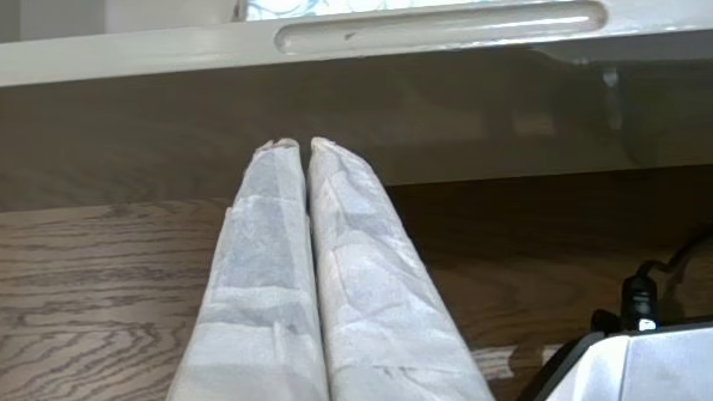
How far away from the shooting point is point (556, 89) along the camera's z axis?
355 millimetres

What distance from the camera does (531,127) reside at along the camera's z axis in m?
0.403

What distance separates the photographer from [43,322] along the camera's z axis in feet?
2.805

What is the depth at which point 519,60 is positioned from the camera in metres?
0.321

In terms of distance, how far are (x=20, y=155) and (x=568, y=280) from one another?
66.1 centimetres

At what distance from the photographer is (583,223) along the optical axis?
2.978 feet

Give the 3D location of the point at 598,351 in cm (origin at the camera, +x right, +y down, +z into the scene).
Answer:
(18.3, 11.6, 63.0)

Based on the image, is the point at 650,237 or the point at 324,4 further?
the point at 650,237

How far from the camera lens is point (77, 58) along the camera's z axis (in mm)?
294

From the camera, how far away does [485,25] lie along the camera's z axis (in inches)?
12.09

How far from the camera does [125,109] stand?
32.8 cm

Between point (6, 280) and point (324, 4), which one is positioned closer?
point (324, 4)

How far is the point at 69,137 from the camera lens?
0.359 metres

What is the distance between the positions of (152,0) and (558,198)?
54.3cm

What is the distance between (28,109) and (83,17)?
0.231 metres

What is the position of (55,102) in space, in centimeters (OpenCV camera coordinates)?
(-12.6, -4.1, 31.4)

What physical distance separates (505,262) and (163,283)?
1.258 ft

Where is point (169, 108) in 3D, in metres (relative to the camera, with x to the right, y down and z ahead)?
(-0.081, -0.040, 0.333)

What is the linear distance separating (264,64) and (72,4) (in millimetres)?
293

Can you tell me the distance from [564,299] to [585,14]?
0.624 m
